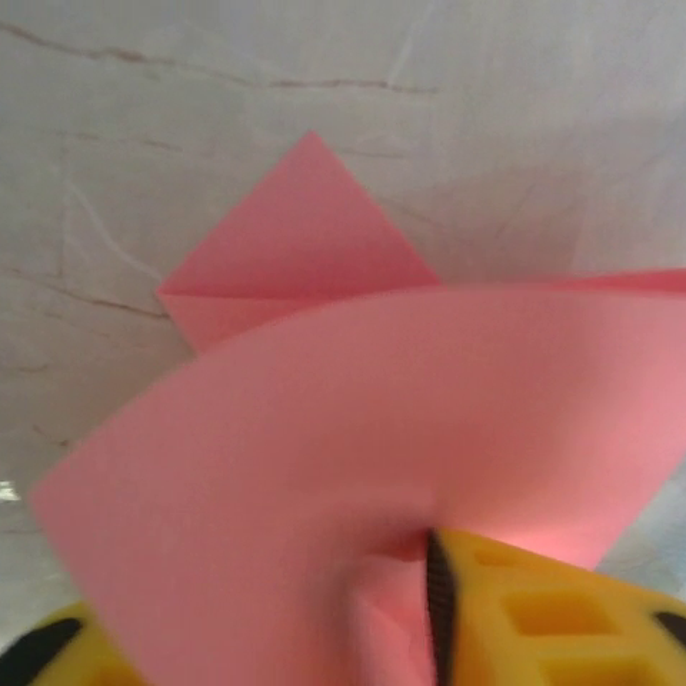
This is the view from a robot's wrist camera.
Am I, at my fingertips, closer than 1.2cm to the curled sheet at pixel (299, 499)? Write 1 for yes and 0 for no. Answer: 0
